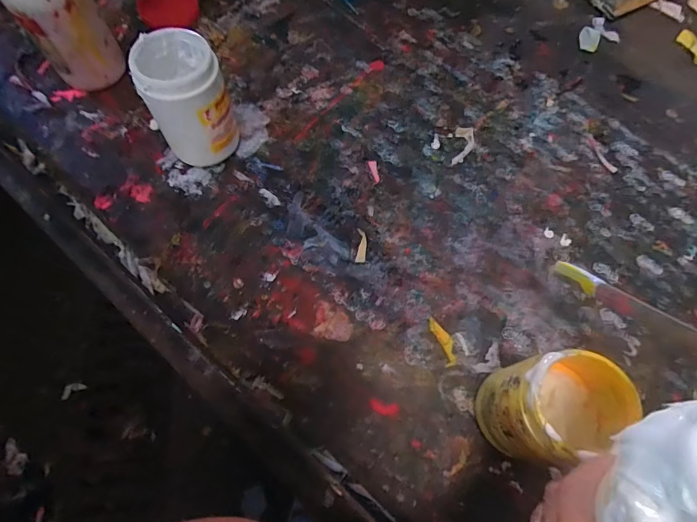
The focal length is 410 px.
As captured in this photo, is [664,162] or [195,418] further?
[195,418]

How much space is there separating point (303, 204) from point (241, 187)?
93 millimetres

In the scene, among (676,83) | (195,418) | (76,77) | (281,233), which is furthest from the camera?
(195,418)

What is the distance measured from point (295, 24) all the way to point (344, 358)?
1.908ft

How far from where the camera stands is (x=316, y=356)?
482mm

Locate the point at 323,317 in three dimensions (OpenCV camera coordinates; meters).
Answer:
(-0.030, 0.069, 0.500)

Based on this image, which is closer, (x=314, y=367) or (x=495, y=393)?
(x=495, y=393)

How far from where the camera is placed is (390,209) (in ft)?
1.845

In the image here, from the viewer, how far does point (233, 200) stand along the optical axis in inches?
22.20

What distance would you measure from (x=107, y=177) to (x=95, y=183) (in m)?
0.020

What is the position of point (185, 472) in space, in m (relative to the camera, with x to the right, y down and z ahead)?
(-0.544, 0.705, 1.359)

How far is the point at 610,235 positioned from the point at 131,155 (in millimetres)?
691

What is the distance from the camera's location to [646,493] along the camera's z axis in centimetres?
22.2

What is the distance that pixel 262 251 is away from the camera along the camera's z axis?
1.744 ft

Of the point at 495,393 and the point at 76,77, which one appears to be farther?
the point at 76,77

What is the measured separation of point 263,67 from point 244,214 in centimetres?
27.7

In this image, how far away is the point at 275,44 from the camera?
2.263ft

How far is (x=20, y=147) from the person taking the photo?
68.4cm

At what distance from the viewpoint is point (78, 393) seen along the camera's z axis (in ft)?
4.788

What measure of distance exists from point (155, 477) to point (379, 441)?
1240mm

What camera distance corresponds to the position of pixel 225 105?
518 mm

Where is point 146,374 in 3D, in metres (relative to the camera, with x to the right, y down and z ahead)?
(-0.745, 0.419, 1.499)

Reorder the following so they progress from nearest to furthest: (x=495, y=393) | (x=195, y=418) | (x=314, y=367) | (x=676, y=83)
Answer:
(x=495, y=393), (x=314, y=367), (x=676, y=83), (x=195, y=418)
